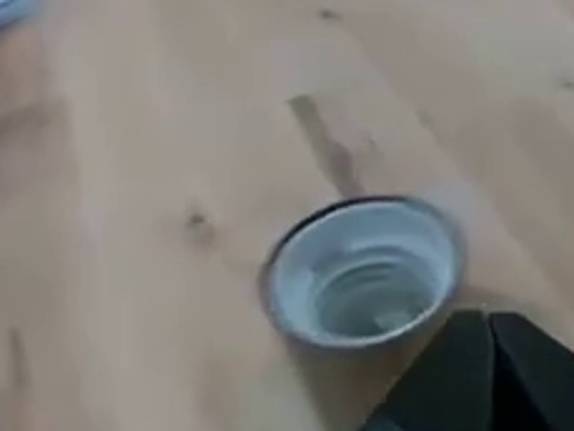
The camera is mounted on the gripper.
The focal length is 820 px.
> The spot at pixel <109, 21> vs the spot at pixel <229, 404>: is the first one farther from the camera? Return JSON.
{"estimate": true}
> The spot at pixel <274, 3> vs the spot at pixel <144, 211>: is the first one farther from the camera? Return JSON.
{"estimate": true}
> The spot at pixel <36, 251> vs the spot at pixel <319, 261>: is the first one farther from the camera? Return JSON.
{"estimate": true}
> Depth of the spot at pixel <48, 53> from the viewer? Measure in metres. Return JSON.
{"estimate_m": 0.427}
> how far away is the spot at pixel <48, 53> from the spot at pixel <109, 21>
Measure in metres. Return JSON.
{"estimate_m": 0.035}
